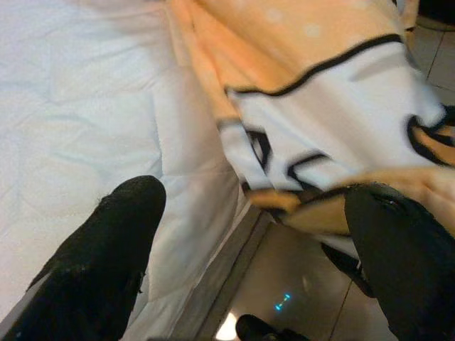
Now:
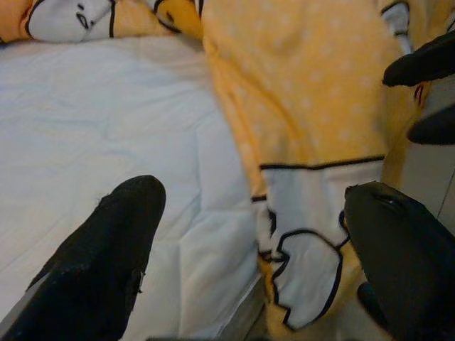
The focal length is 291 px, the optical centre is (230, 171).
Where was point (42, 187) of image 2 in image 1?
out of view
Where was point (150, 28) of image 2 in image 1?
out of view
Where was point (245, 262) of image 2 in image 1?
[212, 224]
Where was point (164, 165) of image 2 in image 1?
[119, 129]
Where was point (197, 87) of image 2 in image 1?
[150, 41]
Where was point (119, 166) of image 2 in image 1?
[67, 132]
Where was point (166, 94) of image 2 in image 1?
[114, 48]
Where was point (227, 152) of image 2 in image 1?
[187, 112]
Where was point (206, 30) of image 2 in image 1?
out of view
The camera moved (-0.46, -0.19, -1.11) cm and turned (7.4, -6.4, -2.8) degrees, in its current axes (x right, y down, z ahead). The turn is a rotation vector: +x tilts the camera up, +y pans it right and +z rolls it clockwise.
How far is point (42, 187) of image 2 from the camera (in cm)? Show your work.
Match in image 1: out of view, so can't triangulate
Depth ≈ 27.8 cm
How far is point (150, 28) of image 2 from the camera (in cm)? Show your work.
Match in image 1: out of view, so can't triangulate
Depth ≈ 37.0 cm
